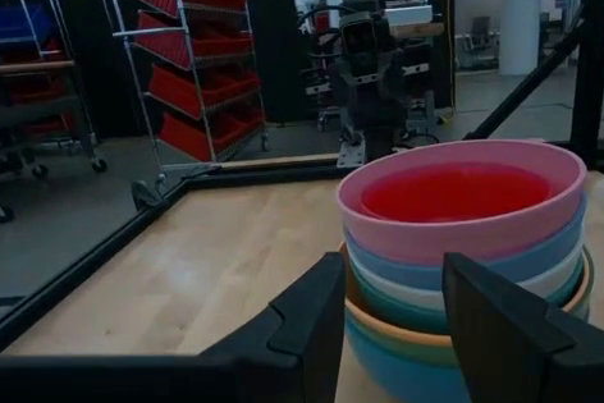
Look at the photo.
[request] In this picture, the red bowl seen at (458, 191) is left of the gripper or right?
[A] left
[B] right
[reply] B
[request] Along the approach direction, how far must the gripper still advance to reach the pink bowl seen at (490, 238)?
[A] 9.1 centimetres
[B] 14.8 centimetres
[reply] A
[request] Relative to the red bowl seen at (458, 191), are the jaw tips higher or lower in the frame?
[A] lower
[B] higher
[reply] A
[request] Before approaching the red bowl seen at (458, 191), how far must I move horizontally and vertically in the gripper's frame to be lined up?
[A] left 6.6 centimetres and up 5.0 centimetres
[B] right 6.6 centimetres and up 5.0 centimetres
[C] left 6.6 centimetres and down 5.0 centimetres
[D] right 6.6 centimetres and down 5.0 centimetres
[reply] D
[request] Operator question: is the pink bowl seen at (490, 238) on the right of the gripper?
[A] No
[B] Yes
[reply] B
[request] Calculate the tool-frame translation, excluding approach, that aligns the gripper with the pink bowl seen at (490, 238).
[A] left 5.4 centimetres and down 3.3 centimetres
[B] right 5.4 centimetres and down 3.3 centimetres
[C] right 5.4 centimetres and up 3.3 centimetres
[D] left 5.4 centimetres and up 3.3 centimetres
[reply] B
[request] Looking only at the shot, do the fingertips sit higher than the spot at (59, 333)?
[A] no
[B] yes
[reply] B
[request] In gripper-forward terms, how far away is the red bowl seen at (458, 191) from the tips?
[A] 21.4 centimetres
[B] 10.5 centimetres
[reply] A
